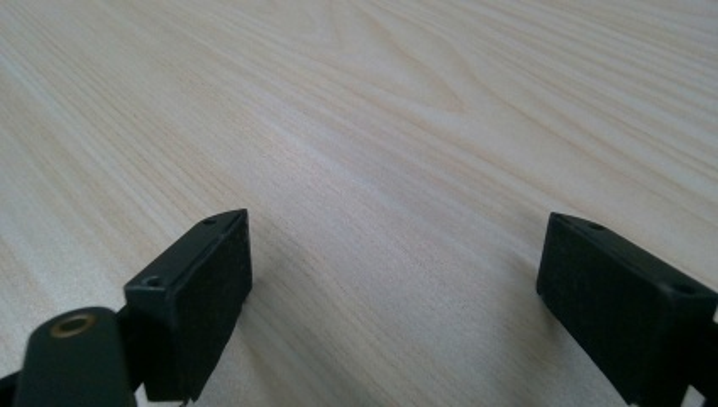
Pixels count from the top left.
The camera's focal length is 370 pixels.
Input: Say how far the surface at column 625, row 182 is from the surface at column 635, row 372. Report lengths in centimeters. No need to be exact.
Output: Roughly 8 centimeters
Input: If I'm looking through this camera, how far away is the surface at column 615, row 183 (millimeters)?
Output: Roughly 121 millimeters
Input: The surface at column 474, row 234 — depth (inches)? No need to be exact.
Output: Roughly 4 inches
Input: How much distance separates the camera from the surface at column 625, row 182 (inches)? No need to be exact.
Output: Roughly 5 inches
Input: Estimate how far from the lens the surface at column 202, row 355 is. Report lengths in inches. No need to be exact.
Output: Roughly 3 inches
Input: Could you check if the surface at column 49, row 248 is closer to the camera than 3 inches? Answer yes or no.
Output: No
